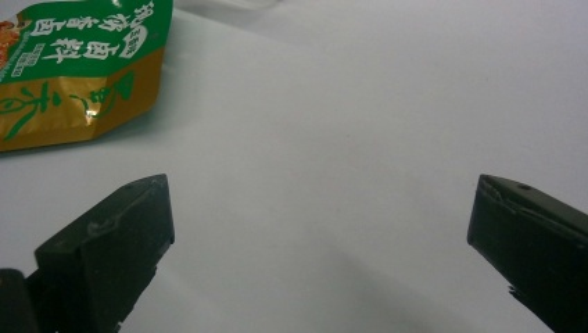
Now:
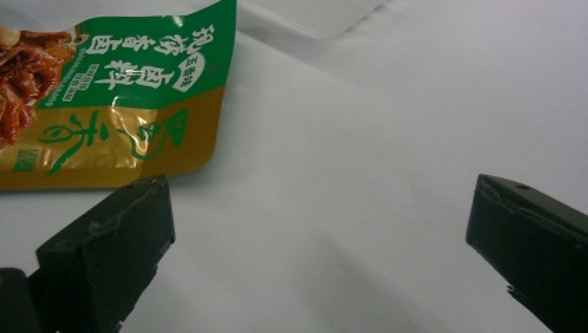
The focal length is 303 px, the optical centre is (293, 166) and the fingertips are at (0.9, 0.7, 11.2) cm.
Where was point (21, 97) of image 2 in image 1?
out of view
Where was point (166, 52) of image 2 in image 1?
[110, 29]
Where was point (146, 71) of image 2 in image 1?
[92, 46]
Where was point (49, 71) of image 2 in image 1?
out of view
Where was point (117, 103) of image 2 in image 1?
[66, 74]
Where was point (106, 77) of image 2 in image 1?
[53, 53]
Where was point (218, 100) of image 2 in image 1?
[159, 58]
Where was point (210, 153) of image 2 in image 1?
[154, 98]
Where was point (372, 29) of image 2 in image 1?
out of view
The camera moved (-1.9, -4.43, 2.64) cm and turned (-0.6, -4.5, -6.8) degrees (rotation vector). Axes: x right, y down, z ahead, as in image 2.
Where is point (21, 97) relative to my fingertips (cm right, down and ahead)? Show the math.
In image 1: out of view, so can't triangulate
Depth by eye ≈ 20.4 cm
Right of the camera ≈ -18.5 cm
Down from the camera ≈ -4.7 cm
Offset = (right, down, depth) - fingertips = (-18.5, -4.7, 20.4) - (0.9, 0.7, 11.2) = (-19.4, -5.4, 9.2) cm
Between the fingers? no
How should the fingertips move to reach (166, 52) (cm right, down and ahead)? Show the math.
In image 1: (110, 29)
Lens distortion: small
With the camera's turn undone = (110, 29) rotated by (0.6, 4.5, 6.8) degrees = (157, 12)
Shift in y = 12 - 52 = -40 px
Pixels from centre = 12 - 166 = -154 px
Depth = (focal length * move down - pixels from centre * move ahead) / shift = (303 * (-4.43) - (-154) * 2.64) / (-40) = (-1342.29 - (-406.56)) / (-40) = -935.73 / (-40) = 23.4 cm
Right of the camera = (x - centre x) * depth / focal length = (166 - 293) * 23.4 / 303 = -9.8 cm
Down from the camera = (y - centre y) * depth / focal length = (52 - 166) * 23.4 / 303 = -8.8 cm
Offset = (right, down, depth) - fingertips = (-9.8, -8.8, 23.4) - (0.9, 0.7, 11.2) = (-10.7, -9.5, 12.2) cm
Between the fingers? no
